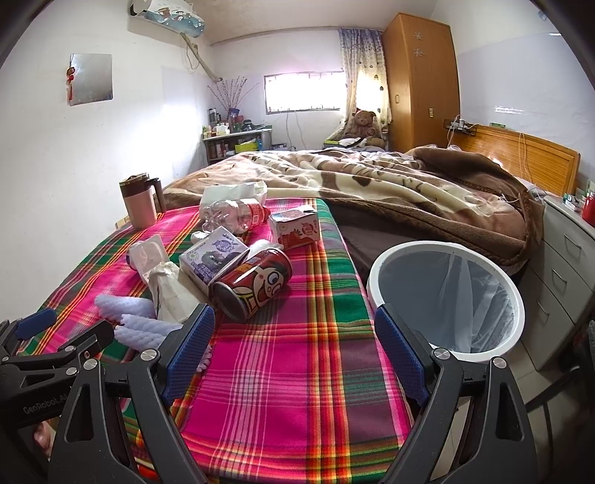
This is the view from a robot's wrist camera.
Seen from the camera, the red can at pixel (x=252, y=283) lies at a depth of 22.5 centimeters.
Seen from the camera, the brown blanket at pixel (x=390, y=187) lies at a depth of 70.4 centimeters.
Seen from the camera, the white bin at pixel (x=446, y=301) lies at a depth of 33.3 centimeters.
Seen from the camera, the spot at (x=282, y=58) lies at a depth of 207.8 centimeters.
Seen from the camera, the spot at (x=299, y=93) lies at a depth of 230.4 centimeters.
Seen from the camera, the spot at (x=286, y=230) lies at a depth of 34.5 centimeters.
